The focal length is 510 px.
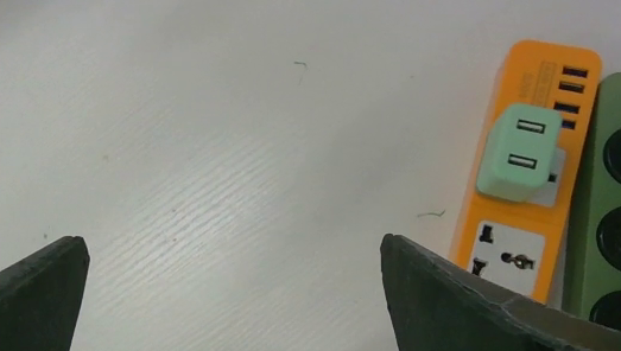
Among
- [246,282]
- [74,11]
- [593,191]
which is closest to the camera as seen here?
[593,191]

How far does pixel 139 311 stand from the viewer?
1.112 feet

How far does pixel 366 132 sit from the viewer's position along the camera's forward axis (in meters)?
0.35

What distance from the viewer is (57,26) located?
40.3cm

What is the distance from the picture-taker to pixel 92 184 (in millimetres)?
366

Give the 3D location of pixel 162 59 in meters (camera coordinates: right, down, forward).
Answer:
(-0.114, -0.089, 0.382)

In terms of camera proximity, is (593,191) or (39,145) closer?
(593,191)

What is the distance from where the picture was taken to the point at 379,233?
1.094ft

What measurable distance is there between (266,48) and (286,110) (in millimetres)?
52

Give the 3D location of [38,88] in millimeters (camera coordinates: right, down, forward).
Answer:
(-221, -71, 391)

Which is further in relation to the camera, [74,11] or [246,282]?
[74,11]

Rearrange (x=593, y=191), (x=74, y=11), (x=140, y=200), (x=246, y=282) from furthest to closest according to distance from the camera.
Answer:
(x=74, y=11) → (x=140, y=200) → (x=246, y=282) → (x=593, y=191)

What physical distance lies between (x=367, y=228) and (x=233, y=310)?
0.335 ft

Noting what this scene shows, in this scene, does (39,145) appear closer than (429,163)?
No

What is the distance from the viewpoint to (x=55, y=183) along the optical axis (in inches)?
14.55

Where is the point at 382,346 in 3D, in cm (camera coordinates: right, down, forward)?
(4.3, 10.4, 31.7)

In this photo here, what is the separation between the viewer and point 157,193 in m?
0.36

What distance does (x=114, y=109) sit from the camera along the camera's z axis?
378mm

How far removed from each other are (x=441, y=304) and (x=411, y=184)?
0.23 metres

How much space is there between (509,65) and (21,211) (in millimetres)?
352

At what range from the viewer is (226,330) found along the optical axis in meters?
0.33

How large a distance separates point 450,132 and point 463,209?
0.178ft

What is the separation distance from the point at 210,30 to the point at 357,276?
210 mm
